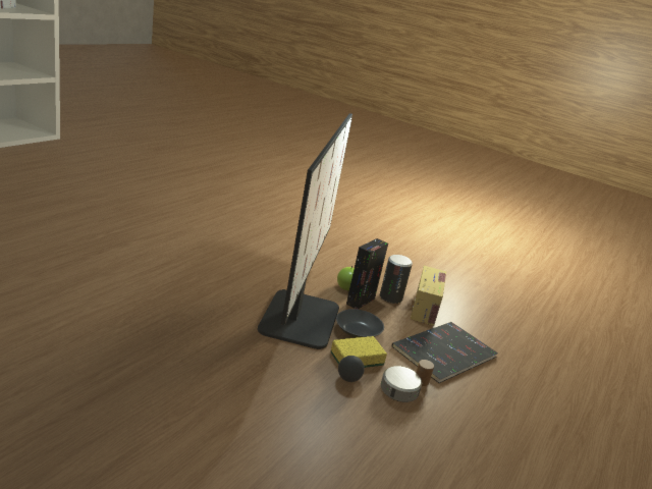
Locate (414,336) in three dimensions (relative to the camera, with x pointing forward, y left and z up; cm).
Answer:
(147.0, -21.8, -22.8)

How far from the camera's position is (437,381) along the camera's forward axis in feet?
4.39

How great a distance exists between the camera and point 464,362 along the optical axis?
1408 mm

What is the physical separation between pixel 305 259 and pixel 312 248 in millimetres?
86

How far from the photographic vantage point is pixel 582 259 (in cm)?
217.3

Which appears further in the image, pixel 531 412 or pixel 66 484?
pixel 531 412

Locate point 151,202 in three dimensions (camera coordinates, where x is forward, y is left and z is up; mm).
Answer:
(1951, 574, 139)

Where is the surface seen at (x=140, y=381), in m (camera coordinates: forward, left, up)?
(1.166, 0.365, -0.269)

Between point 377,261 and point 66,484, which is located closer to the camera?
point 66,484

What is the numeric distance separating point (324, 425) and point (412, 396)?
211 millimetres

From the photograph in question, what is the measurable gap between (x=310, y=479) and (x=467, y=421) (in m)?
0.39

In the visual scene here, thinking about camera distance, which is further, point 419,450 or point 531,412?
point 531,412

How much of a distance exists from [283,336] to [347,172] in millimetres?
1359

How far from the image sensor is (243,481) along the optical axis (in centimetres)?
99.2

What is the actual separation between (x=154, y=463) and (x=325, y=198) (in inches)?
25.93

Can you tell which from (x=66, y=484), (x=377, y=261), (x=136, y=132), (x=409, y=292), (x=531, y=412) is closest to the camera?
(x=66, y=484)

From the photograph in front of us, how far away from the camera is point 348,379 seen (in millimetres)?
1257

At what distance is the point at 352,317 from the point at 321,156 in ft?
1.70

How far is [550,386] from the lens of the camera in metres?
1.40

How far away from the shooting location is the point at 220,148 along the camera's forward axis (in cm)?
260.3

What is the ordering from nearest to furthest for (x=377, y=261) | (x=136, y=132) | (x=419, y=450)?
1. (x=419, y=450)
2. (x=377, y=261)
3. (x=136, y=132)

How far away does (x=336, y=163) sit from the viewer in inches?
55.76

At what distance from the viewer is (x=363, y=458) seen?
42.73 inches
